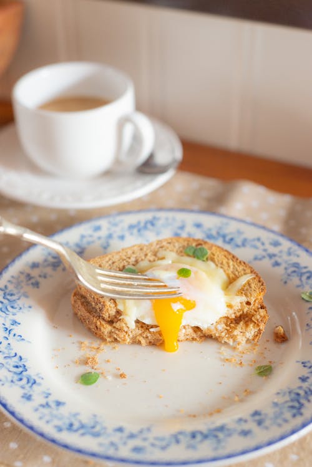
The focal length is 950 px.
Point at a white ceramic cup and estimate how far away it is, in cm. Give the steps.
Location: (81, 128)
Edges: (12, 96), (152, 145)
Size in pixels = sqrt((152 - 12)^2 + (145 - 96)^2) = 148 px
Actual size ≈ 11.4 cm
Depth = focal length * actual size / size in pixels = 950 * 11.4 / 148 = 73.2 cm
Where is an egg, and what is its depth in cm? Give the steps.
Location: (191, 302)
Edges: (122, 315), (251, 275)
Size in pixels = sqrt((251 - 122)^2 + (315 - 275)^2) = 135 px
Actual size ≈ 8.5 cm
Depth = focal length * actual size / size in pixels = 950 * 8.5 / 135 = 59.8 cm
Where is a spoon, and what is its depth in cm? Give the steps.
Location: (158, 164)
Edges: (136, 169), (181, 158)
Size in pixels = sqrt((181 - 136)^2 + (169 - 158)^2) = 46 px
Actual size ≈ 3.7 cm
Depth = focal length * actual size / size in pixels = 950 * 3.7 / 46 = 76.4 cm
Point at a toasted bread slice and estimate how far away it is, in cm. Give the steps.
Location: (150, 335)
Edges: (72, 299), (263, 299)
Size in pixels = 263 - 72 = 191 px
Actual size ≈ 12.1 cm
Depth = focal length * actual size / size in pixels = 950 * 12.1 / 191 = 60.2 cm
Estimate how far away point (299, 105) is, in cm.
76.1
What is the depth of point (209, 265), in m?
0.622
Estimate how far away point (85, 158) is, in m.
0.725
